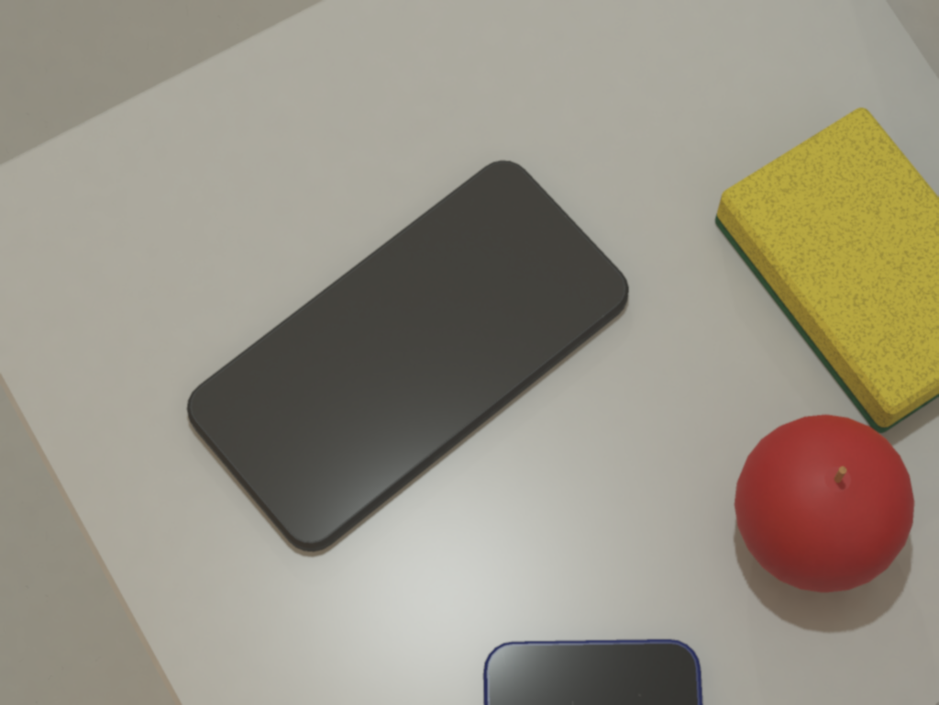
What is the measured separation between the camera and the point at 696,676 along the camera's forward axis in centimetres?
73.9

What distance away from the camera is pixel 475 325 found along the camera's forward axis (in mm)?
785

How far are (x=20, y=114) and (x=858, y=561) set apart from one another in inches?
50.94

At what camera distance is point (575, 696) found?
28.99 inches

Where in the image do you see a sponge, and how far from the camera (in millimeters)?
(849, 261), 777 millimeters

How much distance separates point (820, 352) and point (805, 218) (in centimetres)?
5.0

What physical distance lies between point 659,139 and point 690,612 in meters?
0.19

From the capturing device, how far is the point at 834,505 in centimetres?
71.1

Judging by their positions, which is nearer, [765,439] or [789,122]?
[765,439]

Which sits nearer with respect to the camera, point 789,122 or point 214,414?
point 214,414

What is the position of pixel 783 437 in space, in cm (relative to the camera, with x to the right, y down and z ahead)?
(10.7, 2.9, 72.9)

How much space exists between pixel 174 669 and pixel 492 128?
239mm

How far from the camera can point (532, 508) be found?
30.26 inches

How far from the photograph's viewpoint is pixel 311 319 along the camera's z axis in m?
0.79

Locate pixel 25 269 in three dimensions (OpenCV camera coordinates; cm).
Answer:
(-16.7, -3.1, 80.0)

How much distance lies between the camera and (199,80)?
0.83m

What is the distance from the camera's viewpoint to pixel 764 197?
78.5cm
